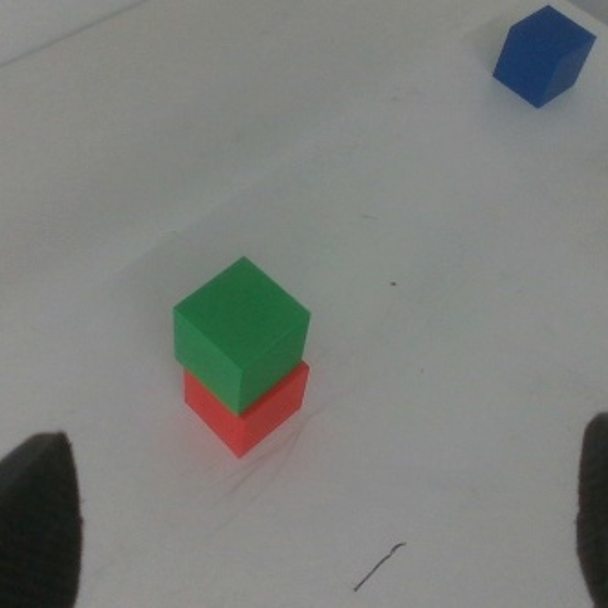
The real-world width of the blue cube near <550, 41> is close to 6.7 centimeters.
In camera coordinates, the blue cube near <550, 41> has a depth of 68.5 centimeters.
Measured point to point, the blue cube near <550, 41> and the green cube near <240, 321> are 42.0 centimeters apart.
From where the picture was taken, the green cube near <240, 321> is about 40.9 centimeters away.
